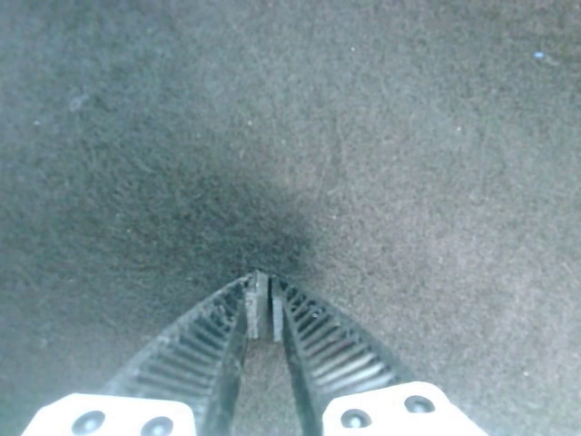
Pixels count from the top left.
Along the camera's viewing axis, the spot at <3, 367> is 15.1cm out.
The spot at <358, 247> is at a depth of 15.2cm.
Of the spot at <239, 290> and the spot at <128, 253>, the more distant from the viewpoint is the spot at <128, 253>.
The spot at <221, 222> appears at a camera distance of 14.8cm.
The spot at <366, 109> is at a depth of 14.6cm.
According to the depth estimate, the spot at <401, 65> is 14.4cm from the camera.
